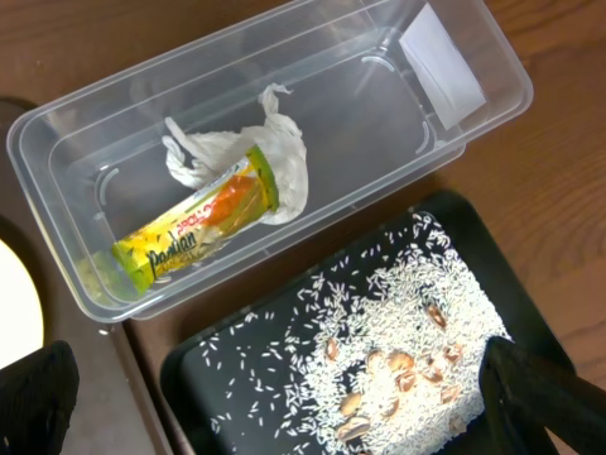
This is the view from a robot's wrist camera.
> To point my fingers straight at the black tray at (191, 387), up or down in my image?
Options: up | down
down
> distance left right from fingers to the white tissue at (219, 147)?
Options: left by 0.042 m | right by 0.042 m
left by 0.042 m
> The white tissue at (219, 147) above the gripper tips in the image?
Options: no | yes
yes
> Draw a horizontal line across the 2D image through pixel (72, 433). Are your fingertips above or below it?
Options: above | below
above
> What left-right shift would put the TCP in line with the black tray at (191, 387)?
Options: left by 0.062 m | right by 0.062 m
left by 0.062 m
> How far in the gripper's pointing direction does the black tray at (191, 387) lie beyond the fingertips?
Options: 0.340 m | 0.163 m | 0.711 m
0.163 m
